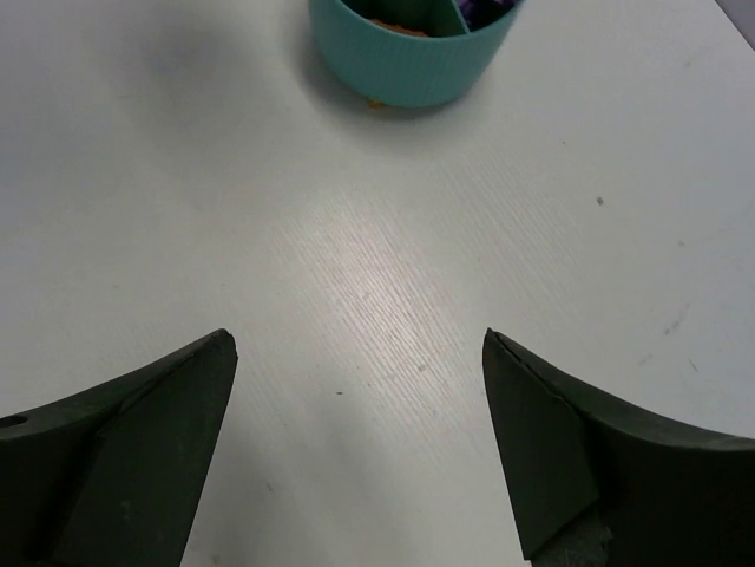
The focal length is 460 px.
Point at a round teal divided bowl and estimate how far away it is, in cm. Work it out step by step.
Pixel: (396, 70)
Edges: (319, 50), (490, 60)
Size in pixels = sqrt((490 - 319)^2 + (60 - 50)^2) = 171 px
Physical size: about 11.9 cm
Distance = focal length * physical size / size in pixels = 460 * 11.9 / 171 = 32.0 cm
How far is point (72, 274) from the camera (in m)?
0.313
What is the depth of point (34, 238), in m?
0.315
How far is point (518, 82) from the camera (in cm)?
37.8
